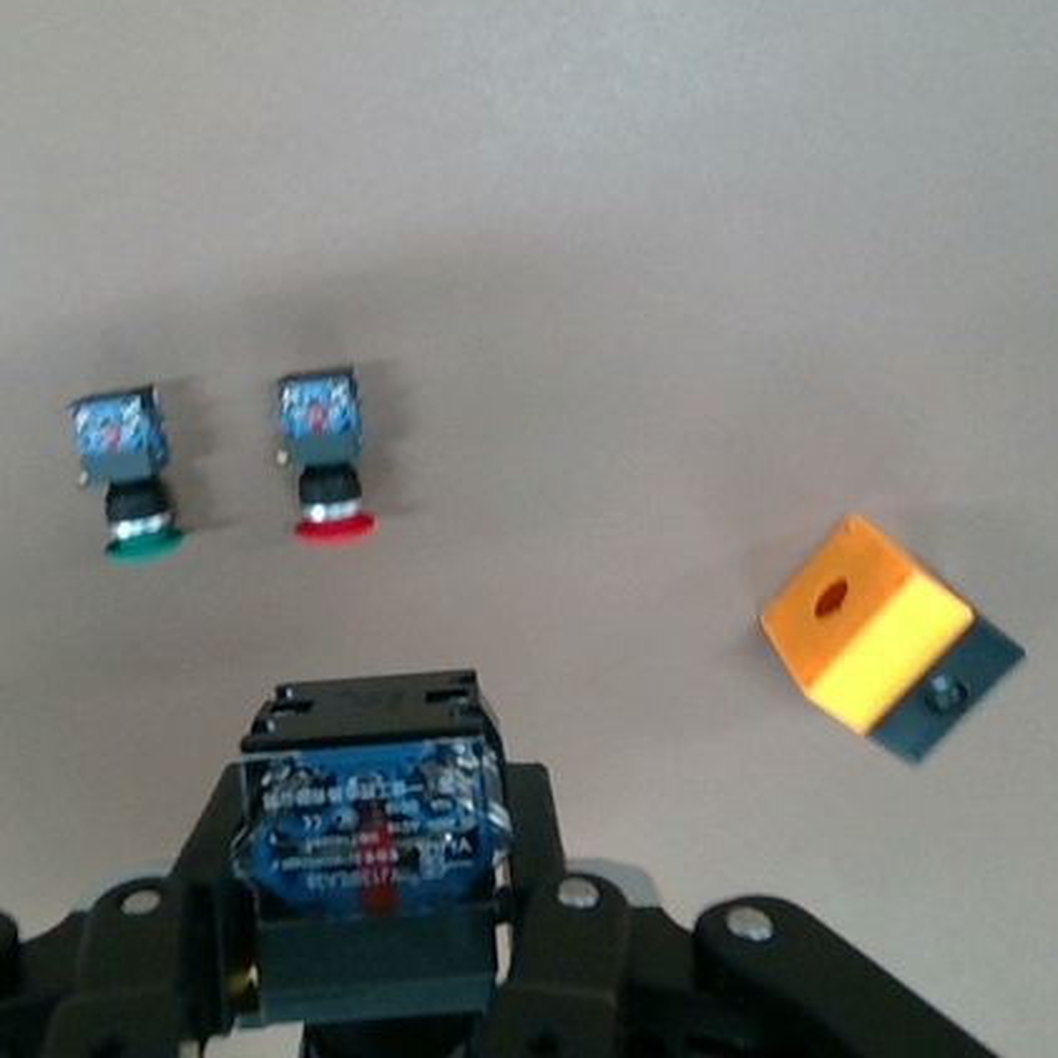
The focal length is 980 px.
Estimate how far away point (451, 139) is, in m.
0.428
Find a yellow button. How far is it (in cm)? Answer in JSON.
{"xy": [863, 616], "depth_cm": 41.8}
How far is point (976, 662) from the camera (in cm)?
41.2
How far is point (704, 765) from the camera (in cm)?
51.9
